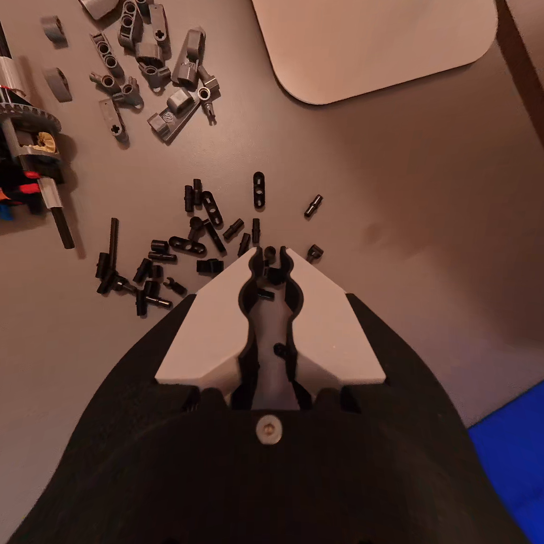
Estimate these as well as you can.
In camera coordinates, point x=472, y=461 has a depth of 4.8 centimetres.
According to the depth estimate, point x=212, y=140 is 15.1 centimetres from the camera.
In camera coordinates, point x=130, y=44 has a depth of 13.7 centimetres.
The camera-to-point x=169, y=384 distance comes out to 6.2 centimetres.
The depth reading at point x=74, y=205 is 14.3 centimetres.
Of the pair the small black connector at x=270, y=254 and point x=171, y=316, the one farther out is the small black connector at x=270, y=254.
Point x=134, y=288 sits 14.5 centimetres from the camera.
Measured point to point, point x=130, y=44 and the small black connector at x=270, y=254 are 15.1 centimetres apart.
